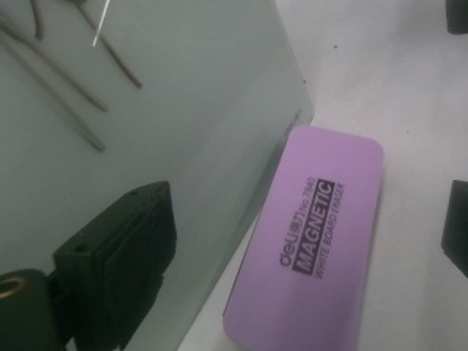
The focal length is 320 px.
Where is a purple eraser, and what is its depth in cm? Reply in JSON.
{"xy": [293, 310], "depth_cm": 12.5}
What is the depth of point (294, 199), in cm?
15.0
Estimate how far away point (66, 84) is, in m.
0.087
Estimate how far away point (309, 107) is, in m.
0.207
